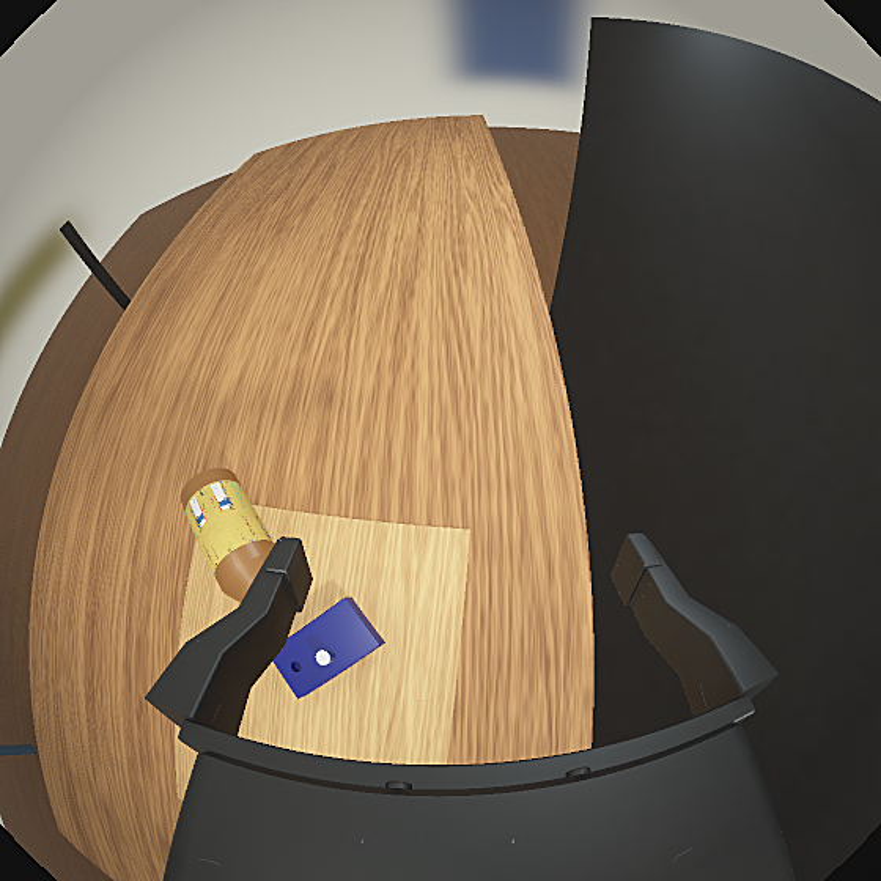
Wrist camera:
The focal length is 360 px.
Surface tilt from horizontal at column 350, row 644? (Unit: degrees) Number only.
0

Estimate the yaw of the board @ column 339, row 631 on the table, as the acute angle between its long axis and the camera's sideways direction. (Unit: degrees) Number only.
39

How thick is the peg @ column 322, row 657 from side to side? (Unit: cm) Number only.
1.1

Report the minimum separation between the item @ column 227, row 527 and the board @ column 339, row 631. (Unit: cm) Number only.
1.2

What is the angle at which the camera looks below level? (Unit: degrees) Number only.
64

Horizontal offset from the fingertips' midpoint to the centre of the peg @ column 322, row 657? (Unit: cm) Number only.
11.6

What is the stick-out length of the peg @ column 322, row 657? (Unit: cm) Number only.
1.2

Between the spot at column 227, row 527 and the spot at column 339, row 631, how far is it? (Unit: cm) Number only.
11.2

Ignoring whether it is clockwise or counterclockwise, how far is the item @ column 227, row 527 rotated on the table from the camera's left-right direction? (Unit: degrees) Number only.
48

